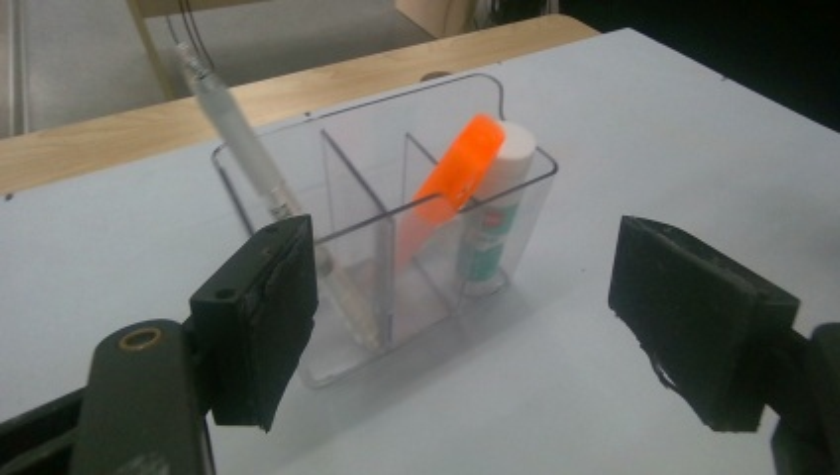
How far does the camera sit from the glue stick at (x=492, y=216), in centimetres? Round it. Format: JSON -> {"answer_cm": 18}
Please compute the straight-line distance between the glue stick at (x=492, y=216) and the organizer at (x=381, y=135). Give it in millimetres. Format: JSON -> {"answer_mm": 63}
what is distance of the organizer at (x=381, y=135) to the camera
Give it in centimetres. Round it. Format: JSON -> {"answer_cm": 20}
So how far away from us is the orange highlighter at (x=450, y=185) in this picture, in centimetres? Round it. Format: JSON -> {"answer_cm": 15}
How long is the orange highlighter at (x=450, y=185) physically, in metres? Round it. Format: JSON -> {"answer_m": 0.06}
